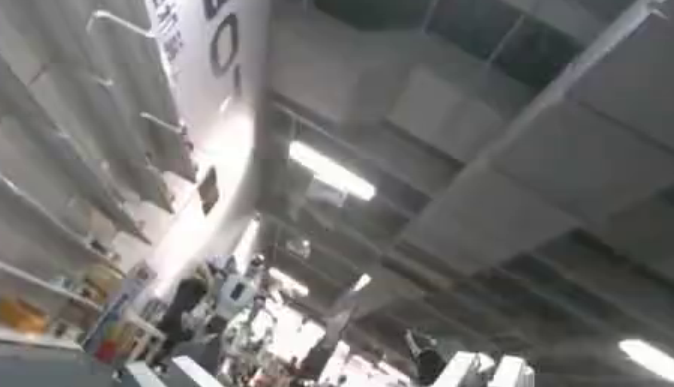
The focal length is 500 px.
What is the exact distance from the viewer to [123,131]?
2872mm

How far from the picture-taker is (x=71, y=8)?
1.879 m

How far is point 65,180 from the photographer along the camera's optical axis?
2.773 metres

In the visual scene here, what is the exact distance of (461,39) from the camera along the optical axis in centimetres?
473.7

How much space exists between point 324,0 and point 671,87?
3.263 m

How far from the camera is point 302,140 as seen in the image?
7404 mm

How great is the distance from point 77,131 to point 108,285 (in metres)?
1.874

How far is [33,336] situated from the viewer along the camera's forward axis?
3062mm

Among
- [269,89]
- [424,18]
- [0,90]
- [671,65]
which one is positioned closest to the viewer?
[0,90]

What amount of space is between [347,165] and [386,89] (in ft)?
6.793

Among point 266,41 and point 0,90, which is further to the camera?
point 266,41

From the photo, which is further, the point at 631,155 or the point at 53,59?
the point at 631,155

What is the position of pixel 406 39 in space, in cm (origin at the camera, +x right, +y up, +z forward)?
(65.7, 149.0, 503.1)

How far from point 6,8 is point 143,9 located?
594 mm

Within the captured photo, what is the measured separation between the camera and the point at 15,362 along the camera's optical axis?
2.685 meters

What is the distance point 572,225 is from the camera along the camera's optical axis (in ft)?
15.786

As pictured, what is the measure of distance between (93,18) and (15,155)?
2.446 ft

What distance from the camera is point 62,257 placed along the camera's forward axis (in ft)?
10.501

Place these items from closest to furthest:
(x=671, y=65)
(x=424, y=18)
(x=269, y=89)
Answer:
(x=671, y=65) < (x=424, y=18) < (x=269, y=89)

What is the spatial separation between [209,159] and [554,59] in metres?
3.606

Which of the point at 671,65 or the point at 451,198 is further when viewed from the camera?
the point at 451,198

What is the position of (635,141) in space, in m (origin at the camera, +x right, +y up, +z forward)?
(1.961, 0.334, 3.466)

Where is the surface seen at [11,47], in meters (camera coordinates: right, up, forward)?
(-1.313, 0.591, 1.927)
